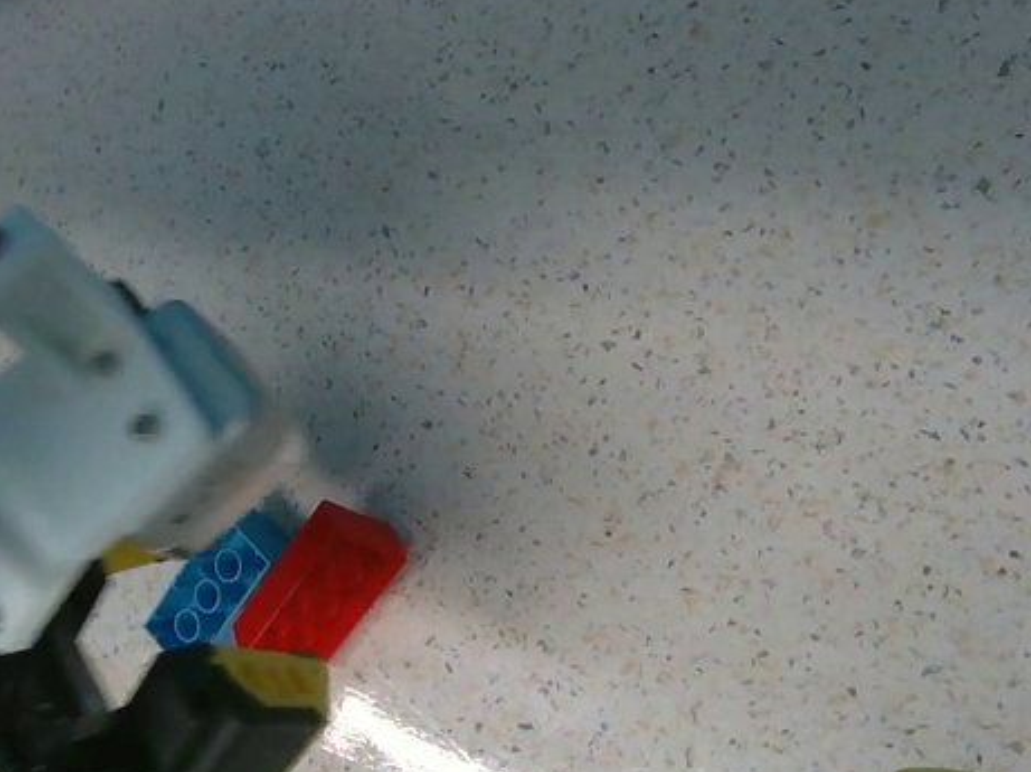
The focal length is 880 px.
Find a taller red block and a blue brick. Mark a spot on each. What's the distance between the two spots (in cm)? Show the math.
Taller red block: pixel (343, 558), depth ≈ 30.2 cm
Blue brick: pixel (209, 591), depth ≈ 34.3 cm
Difference across the image ≈ 5.9 cm
Depth difference = 34.3 − 30.2 = 4.1 cm
Total distance = √(difference across the image² + depth difference²) = √(5.9² + 4.1²) = 7.2 cm
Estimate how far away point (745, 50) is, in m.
0.265
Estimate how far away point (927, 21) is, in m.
0.242
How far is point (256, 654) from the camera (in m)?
0.229
